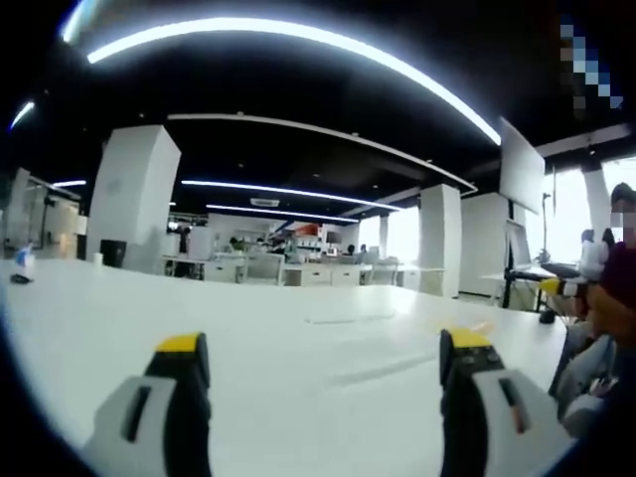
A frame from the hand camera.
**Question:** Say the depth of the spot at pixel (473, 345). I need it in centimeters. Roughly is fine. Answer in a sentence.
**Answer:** The distance between the lens and the spot at pixel (473, 345) is 7 centimeters.

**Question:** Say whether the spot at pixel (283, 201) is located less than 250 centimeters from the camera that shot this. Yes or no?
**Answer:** no

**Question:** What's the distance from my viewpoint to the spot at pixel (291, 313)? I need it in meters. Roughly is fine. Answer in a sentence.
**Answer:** The camera is separated from the spot at pixel (291, 313) by 0.65 meters.

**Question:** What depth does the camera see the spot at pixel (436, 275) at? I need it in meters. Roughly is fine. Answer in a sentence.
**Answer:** Relative to the camera, the spot at pixel (436, 275) sits at a depth of 3.87 meters.

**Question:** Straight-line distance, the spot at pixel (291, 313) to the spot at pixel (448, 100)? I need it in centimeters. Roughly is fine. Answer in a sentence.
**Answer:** Measured point to point, the spot at pixel (291, 313) and the spot at pixel (448, 100) are 246 centimeters apart.

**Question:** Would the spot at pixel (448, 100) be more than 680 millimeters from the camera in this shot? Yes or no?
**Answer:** yes

